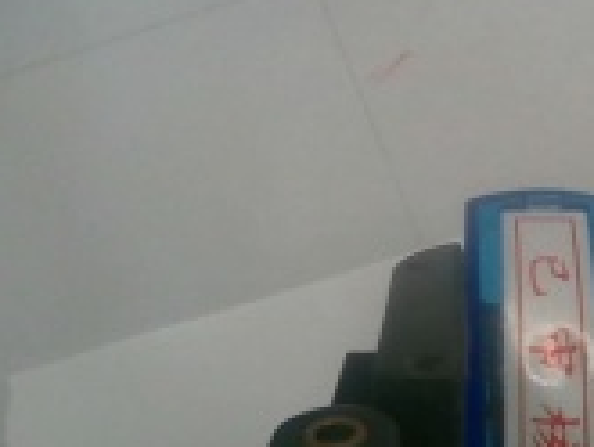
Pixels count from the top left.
Point x=95, y=73 — depth? Answer in a sentence. -> By my estimate, point x=95, y=73 is 0.223 meters from the camera.
depth of the translucent blue plastic rectangular stamp @ x=556, y=391
Answer in a sentence. -> From the lens, the translucent blue plastic rectangular stamp @ x=556, y=391 is about 0.079 meters away.
What distance is point x=484, y=434 from the camera at? Answer in a sentence. -> The distance from the camera to point x=484, y=434 comes out to 0.079 meters.
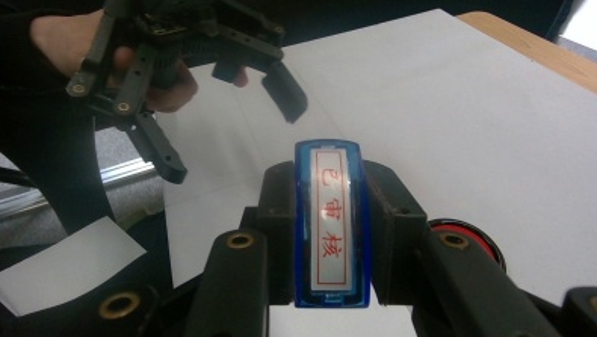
The blue stamp @ x=331, y=224 — depth? Answer in a sentence. -> By my estimate, the blue stamp @ x=331, y=224 is 0.086 meters from the camera.
depth of point x=513, y=133
Answer in a sentence. -> From the lens, point x=513, y=133 is about 0.349 meters away.
What distance is point x=313, y=189 from the camera at? Answer in a sentence. -> The distance from the camera to point x=313, y=189 comes out to 0.090 meters.
